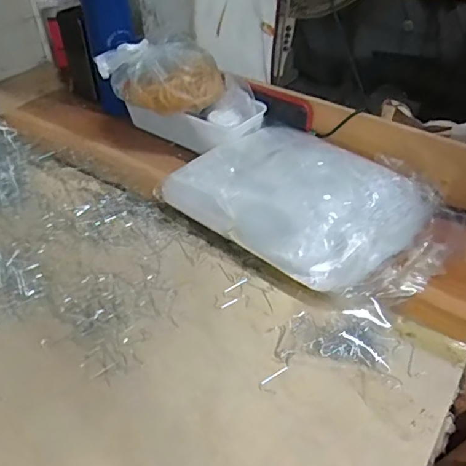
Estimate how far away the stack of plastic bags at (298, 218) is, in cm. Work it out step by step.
Endpoints: (161, 188), (433, 212)
Real span ~ 32.4 cm
Span in the image = sqrt((433 - 161)**2 + (212 - 188)**2) = 273 px
Focal length ~ 490 px
Depth = focal length * real span / span in the image = 490 * 32.4 / 273 = 58.2 cm
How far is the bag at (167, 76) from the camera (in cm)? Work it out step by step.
Endpoints: (101, 75), (223, 76)
Real span ~ 16.0 cm
Span in the image = sqrt((223 - 101)**2 + (76 - 75)**2) = 122 px
Depth = focal length * real span / span in the image = 490 * 16.0 / 122 = 64.3 cm
